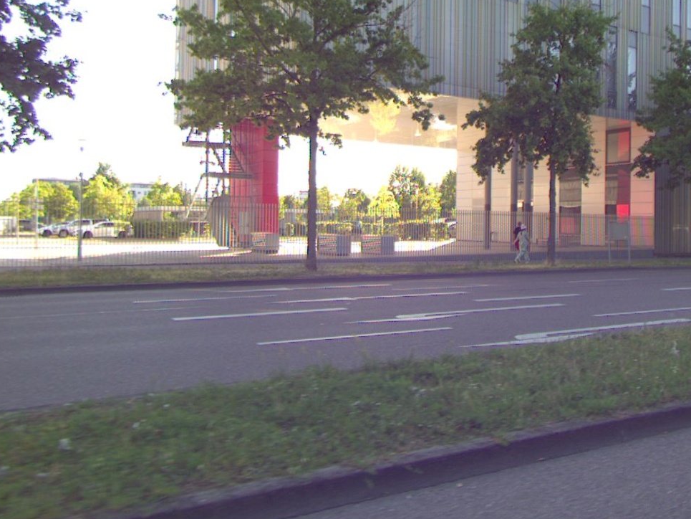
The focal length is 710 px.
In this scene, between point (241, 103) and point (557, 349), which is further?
point (241, 103)

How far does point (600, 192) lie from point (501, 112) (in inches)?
777

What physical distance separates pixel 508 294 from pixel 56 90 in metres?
12.9

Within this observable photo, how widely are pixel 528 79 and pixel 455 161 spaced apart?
101ft

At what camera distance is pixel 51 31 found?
15898 millimetres

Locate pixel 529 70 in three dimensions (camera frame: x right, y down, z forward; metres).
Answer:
(6.62, -6.49, 24.63)

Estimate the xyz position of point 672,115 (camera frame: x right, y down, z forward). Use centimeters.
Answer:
(1414, -594, 2957)

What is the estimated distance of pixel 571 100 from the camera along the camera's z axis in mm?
24348

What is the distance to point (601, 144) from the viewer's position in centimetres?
4134

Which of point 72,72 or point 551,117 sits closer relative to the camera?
point 72,72

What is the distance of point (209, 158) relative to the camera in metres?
43.0

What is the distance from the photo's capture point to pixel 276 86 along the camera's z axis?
22039 millimetres

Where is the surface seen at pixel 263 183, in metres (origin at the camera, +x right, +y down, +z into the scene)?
(-4.58, -4.12, 39.61)

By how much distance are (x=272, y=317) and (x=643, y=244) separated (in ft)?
107

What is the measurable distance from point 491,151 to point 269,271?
32.6ft

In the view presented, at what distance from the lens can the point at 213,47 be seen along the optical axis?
17.5 meters

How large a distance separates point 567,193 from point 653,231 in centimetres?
628

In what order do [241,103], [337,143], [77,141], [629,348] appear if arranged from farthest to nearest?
[77,141] → [337,143] → [241,103] → [629,348]

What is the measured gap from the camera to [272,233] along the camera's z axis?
109 ft

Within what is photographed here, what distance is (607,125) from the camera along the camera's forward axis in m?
40.9

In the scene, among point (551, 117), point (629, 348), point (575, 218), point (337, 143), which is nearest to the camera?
point (629, 348)

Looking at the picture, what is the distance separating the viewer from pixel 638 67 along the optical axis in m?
37.9

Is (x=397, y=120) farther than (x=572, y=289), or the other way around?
(x=397, y=120)
